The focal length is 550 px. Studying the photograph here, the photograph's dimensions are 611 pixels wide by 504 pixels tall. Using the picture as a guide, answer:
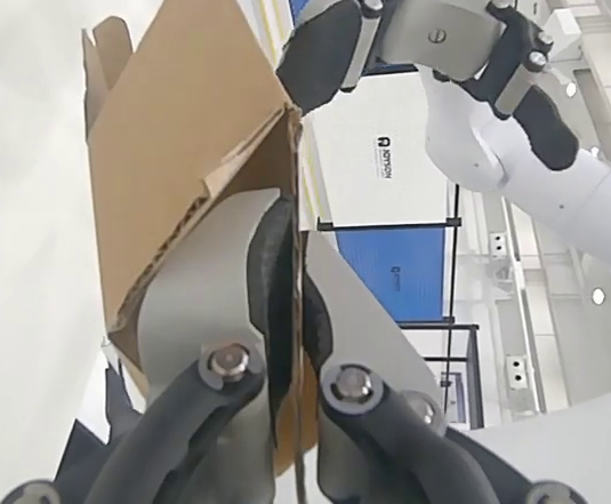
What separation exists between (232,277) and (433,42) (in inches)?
8.44

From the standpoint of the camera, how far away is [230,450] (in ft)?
0.28

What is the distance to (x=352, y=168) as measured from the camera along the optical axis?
160.75 inches

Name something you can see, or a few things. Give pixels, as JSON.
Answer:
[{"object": "carton", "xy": [173, 164]}]

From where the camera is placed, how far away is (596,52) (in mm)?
5577

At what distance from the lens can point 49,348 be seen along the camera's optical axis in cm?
37.1

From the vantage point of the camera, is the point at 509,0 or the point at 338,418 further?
the point at 509,0

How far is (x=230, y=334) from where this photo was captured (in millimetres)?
94

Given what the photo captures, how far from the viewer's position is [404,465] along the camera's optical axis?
0.07 m

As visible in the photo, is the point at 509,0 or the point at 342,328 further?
the point at 509,0

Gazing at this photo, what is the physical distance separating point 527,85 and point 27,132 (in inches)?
11.78

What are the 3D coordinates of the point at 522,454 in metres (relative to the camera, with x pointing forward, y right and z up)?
(0.426, 0.169, -0.157)

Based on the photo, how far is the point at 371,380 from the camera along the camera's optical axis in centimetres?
8.9

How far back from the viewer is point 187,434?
0.08m

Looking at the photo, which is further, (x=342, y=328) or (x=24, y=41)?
(x=24, y=41)

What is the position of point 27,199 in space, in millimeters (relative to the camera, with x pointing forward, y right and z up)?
(348, -180, 34)

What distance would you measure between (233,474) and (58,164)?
35.1 cm

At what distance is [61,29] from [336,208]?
405.1 cm
